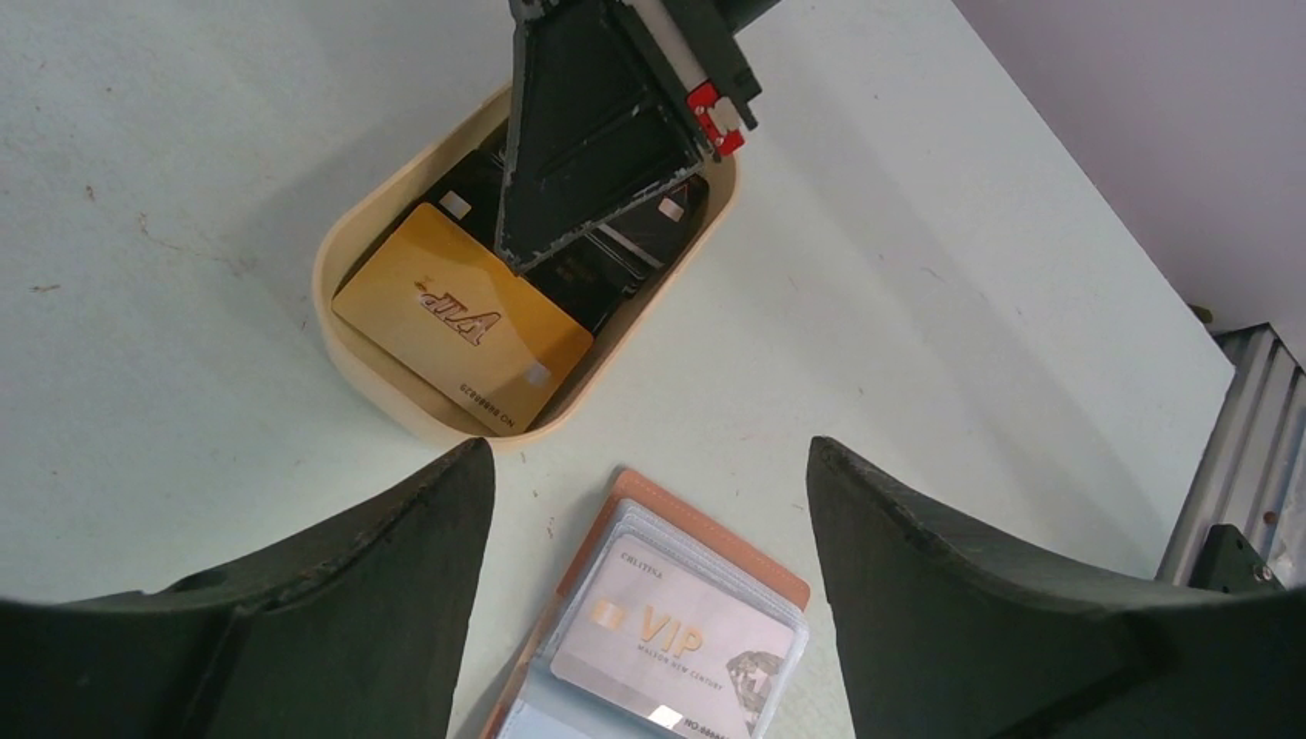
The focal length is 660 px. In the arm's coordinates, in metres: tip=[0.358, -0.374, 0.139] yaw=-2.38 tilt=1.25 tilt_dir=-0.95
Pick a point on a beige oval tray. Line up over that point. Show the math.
Beige oval tray: at (401, 393)
Going straight down, the gripper lands at: (522, 515)
Gap right in the image ≈ -0.050 m
Gap up in the image ≈ 0.037 m
Image right, in the arm's axes = (cos(yaw), sin(yaw)) = (cos(-2.38), sin(-2.38)) = (-0.724, -0.690)
Image up, in the arm's axes = (-sin(yaw), cos(yaw)) = (0.690, -0.724)
Move = gap right × image right + gap up × image up = -0.050 × (-0.724, -0.690) + 0.037 × (0.690, -0.724) = (0.062, 0.008) m
New position = tip + move = (0.358, -0.374) + (0.062, 0.008) = (0.420, -0.366) m
Distance to move = √(0.062² + 0.008²) = 0.063 m
Lined up before the move (within 0.02 m)? 0.063 ≥ 0.02, so no
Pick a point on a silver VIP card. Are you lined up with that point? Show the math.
Silver VIP card: at (673, 650)
Going straight down, the gripper lands at: (522, 515)
Gap right in the image ≈ 0.058 m
Gap up in the image ≈ -0.050 m
Image right, in the arm's axes = (cos(yaw), sin(yaw)) = (cos(-2.38), sin(-2.38)) = (-0.724, -0.690)
Image up, in the arm's axes = (-sin(yaw), cos(yaw)) = (0.690, -0.724)
Move = gap right × image right + gap up × image up = 0.058 × (-0.724, -0.690) + (-0.050) × (0.690, -0.724) = (-0.076, -0.004) m
New position = tip + move = (0.358, -0.374) + (-0.076, -0.004) = (0.282, -0.378) m
Distance to move = √((-0.076)² + (-0.004)²) = 0.076 m
Lined up (within 0.02 m)? 0.076 ≥ 0.02, so no
